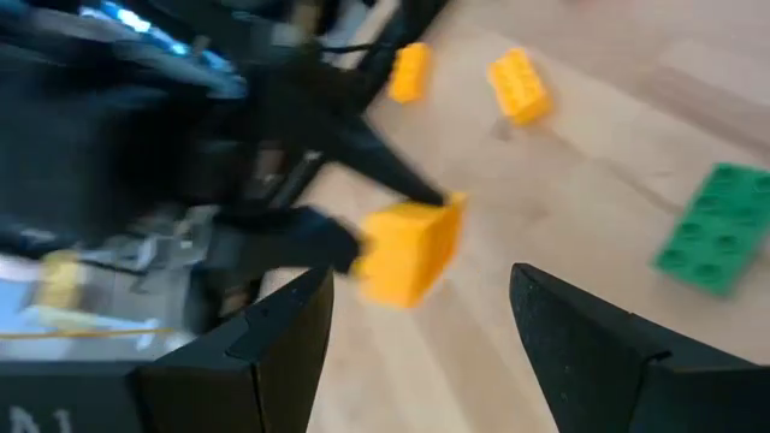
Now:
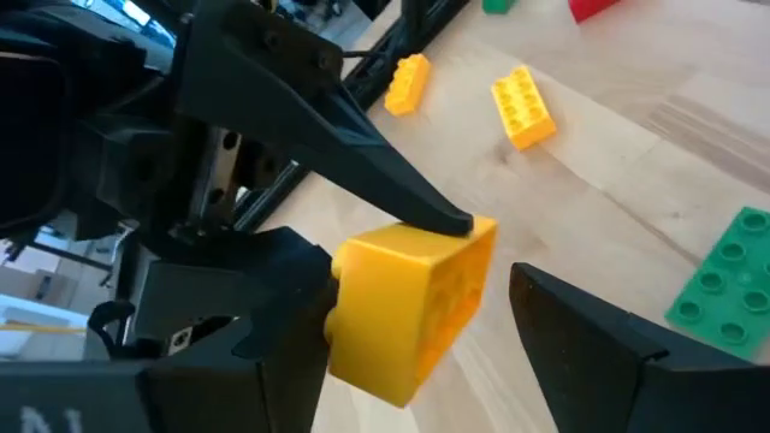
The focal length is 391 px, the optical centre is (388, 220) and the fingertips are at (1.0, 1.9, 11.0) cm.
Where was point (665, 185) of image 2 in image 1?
[651, 149]
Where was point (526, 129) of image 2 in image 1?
[523, 106]
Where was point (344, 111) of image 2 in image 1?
[360, 121]
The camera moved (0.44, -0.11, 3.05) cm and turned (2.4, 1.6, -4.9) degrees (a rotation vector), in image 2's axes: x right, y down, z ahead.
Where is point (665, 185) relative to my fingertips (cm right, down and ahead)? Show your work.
Same point in image 1: (651, 149)
Lens distortion: small
Without the rotation = (651, 149) rotated by (-2.4, -1.6, 4.9) degrees = (638, 189)
Shift in x = 638 − 665 = -27 px
Pixels from centre = 638 − 388 = 250 px
Depth = (focal length × move right − pixels from centre × move ahead) / shift = (391 × 0.44 − 250 × 3.05) / (-27) = (172.04 − 762.5) / (-27) = -590.46 / (-27) = 21.9 cm
Right of the camera ≈ 15.8 cm
Down from the camera ≈ -2.0 cm
From the fingertips = (right, down, depth) − fingertips = (15.8, -2.0, 21.9) − (1.0, 1.9, 11.0) = (14.8, -3.9, 10.9) cm
Is that point where the fingertips would close? no
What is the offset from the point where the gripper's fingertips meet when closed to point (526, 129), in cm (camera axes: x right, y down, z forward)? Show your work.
Same point in image 1: (523, 106)
Lens distortion: small
Without the rotation = (523, 106) rotated by (-2.4, -1.6, 4.9) degrees = (518, 136)
Shift in x = 518 − 526 = -8 px, too small to triangulate
Depth ≈ 28.4 cm
Right of the camera = (x − centre x) × depth / focal length = (526 − 388) × 28.4 / 391 = 10.0 cm
Down from the camera = (y − centre y) × depth / focal length = (129 − 220) × 28.4 / 391 = -6.6 cm
From the fingertips = (right, down, depth) − fingertips = (10.0, -6.6, 28.4) − (1.0, 1.9, 11.0) = (9.0, -8.5, 17.4) cm
Is that point where the fingertips would close? no
